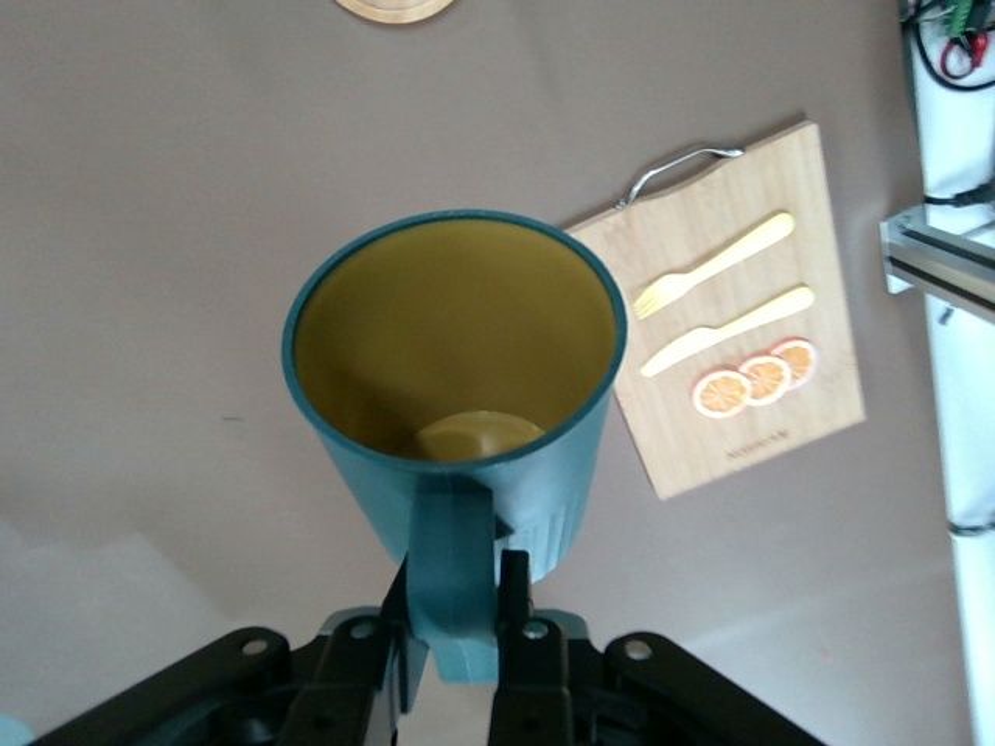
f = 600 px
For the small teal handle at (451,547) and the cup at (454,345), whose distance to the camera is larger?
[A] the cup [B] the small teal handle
[A] the cup
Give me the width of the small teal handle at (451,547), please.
1.8 centimeters
